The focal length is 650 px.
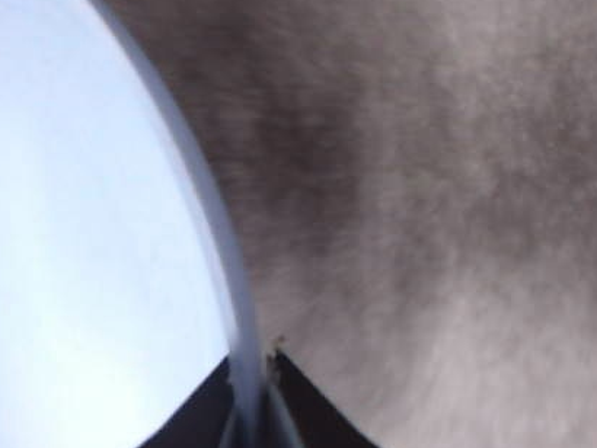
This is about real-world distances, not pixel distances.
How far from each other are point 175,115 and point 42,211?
0.049 m

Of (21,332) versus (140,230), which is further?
(21,332)

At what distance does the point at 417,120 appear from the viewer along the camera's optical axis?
0.157 metres

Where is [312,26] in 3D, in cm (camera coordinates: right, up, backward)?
(0.3, 4.9, -16.4)

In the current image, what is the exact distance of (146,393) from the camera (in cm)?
16.0

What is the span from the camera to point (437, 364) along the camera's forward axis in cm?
16.3

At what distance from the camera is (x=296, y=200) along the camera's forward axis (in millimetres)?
172

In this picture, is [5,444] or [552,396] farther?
[5,444]

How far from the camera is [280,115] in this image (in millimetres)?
171

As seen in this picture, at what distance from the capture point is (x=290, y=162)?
17.1 cm

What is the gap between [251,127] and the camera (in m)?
0.175

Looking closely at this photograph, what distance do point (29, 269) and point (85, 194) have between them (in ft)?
0.113

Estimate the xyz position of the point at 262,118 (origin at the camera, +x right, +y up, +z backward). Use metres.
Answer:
(-0.009, 0.028, -0.173)

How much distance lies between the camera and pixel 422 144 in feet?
0.515

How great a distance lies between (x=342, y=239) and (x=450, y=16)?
5.8cm

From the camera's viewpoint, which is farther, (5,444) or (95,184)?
(5,444)

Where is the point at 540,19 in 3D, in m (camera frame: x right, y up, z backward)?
(0.051, 0.043, -0.143)

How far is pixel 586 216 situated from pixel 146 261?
98 mm

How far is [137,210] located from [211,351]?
0.036 metres

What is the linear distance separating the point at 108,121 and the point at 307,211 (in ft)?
0.182

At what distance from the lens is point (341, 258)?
16.9cm
